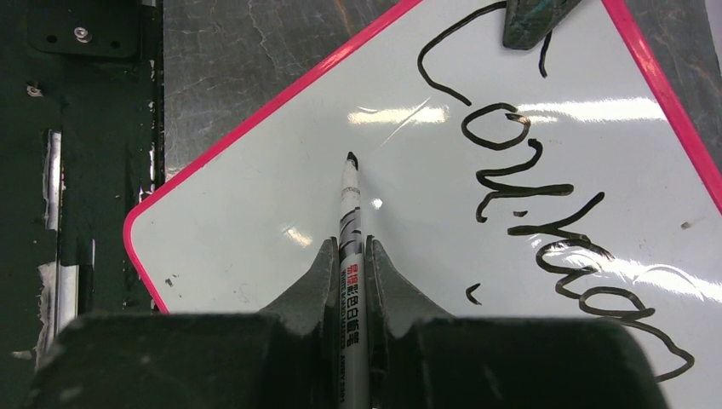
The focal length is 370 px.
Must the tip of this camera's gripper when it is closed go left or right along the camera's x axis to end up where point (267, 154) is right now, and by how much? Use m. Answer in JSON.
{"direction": "left", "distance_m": 0.049}

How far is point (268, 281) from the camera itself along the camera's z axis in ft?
0.722

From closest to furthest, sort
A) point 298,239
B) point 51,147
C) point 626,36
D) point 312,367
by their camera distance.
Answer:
point 312,367, point 626,36, point 298,239, point 51,147

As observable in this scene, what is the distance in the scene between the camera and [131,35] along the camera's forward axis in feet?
0.937

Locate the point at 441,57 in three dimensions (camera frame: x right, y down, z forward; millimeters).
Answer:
(38, -69, 171)

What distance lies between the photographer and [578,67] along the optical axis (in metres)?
0.155

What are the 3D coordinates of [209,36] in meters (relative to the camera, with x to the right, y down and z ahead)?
(-0.128, -0.145, 0.313)

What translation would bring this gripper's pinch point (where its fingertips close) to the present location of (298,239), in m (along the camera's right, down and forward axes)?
(-0.033, 0.002, 0.059)

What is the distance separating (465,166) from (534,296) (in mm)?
71

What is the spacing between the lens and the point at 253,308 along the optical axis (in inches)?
8.95

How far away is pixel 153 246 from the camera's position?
241 mm

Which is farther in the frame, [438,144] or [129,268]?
[129,268]

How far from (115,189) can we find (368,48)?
0.219m

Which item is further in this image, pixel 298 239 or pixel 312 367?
pixel 298 239

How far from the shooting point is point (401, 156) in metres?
0.184

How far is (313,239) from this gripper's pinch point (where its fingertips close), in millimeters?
61

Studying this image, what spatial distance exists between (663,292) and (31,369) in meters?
0.366

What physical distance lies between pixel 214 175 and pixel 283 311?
16.2 centimetres

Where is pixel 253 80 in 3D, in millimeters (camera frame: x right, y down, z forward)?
(-92, -109, 318)

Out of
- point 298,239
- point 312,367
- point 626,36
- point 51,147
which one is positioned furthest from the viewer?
point 51,147

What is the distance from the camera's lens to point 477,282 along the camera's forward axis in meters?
0.184

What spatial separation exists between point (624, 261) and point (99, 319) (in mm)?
192

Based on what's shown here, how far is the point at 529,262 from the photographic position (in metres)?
0.175

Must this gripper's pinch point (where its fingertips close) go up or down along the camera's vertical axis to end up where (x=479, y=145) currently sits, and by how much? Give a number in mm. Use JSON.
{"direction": "up", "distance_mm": 45}

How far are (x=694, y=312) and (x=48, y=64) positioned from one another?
1.369 feet

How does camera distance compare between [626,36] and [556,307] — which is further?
[556,307]

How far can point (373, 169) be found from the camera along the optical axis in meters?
0.190
